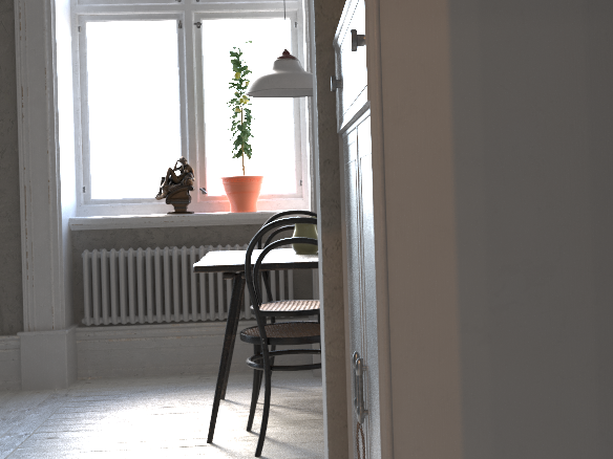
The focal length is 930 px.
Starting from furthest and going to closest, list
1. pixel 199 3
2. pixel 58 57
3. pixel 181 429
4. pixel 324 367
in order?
pixel 199 3 → pixel 58 57 → pixel 181 429 → pixel 324 367

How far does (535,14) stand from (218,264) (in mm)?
2806

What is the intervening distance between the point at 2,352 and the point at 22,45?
1649 mm

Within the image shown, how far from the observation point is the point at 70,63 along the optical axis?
17.6ft

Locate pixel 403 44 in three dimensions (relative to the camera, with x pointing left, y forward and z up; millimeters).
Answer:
(-114, 1081, 218)

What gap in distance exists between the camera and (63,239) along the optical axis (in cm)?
511

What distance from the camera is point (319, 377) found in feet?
16.7

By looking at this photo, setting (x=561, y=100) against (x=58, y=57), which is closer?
(x=561, y=100)

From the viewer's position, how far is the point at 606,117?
109 cm

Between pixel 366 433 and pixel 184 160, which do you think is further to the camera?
pixel 184 160

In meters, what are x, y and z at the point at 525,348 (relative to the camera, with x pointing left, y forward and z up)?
(-0.26, 1.10, -0.14)

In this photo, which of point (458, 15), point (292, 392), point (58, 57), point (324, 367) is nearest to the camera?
point (458, 15)

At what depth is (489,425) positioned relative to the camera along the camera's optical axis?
43.4 inches

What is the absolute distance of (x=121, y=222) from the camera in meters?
5.25

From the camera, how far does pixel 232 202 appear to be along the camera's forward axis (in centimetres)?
531

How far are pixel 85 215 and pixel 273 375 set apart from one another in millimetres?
1439

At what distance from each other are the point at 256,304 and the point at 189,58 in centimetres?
228

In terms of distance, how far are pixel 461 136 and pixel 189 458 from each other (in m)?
2.80

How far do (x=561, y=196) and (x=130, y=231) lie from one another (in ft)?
14.5

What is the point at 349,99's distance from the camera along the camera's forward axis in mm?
1441

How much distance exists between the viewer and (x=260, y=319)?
11.9 feet

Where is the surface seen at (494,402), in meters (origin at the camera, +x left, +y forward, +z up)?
(-0.22, 1.10, -0.21)
